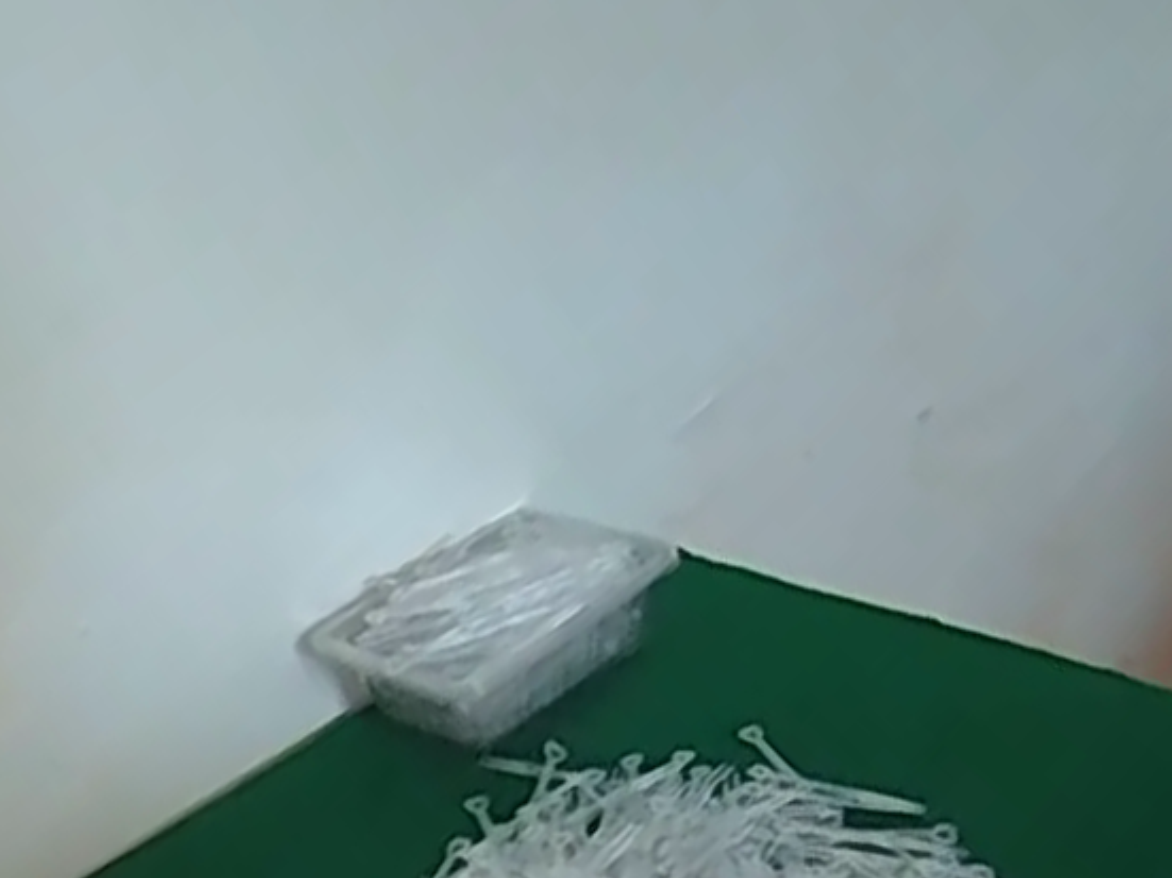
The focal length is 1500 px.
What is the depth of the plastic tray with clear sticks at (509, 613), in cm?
84.2
